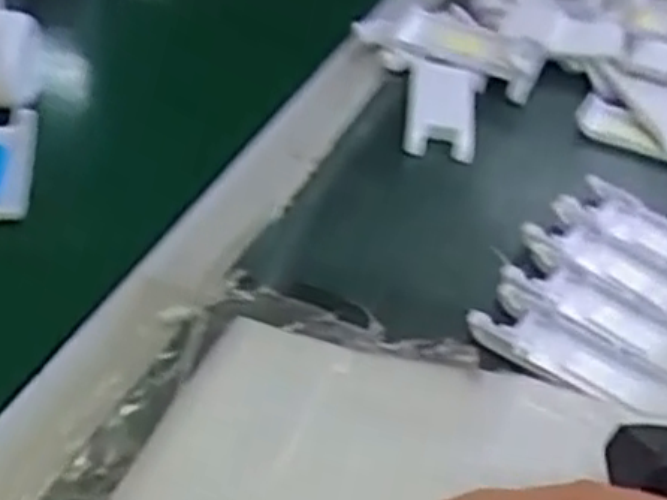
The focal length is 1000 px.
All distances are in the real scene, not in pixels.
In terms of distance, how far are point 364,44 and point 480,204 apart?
15.7cm

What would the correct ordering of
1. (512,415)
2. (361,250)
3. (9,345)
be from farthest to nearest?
1. (9,345)
2. (361,250)
3. (512,415)

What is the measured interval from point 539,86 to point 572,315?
0.236m

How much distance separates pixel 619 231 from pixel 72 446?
0.327 metres

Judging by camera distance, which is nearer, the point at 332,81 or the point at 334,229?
the point at 334,229

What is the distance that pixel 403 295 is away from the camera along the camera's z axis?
0.520 meters

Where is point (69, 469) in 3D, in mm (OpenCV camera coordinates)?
(-106, 88, 392)

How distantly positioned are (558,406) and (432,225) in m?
0.164

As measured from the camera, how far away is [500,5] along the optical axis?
0.744 metres

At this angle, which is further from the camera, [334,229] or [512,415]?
[334,229]

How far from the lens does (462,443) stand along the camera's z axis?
1.386 ft

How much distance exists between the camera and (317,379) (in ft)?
1.455

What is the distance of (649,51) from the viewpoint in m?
0.692

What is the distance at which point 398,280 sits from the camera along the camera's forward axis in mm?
529

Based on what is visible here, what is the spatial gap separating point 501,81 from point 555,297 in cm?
20.9

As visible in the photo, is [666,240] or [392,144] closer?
[666,240]

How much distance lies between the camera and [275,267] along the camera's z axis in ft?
1.670

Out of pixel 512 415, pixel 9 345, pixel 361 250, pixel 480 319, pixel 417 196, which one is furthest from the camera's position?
pixel 9 345

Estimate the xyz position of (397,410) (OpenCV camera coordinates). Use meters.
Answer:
(0.028, 0.070, 0.435)

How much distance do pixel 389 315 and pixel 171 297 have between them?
0.110 metres

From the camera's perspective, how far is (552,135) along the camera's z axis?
0.649 m

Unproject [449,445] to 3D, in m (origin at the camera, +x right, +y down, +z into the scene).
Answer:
(0.049, 0.082, 0.422)

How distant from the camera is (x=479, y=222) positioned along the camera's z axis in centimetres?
57.8
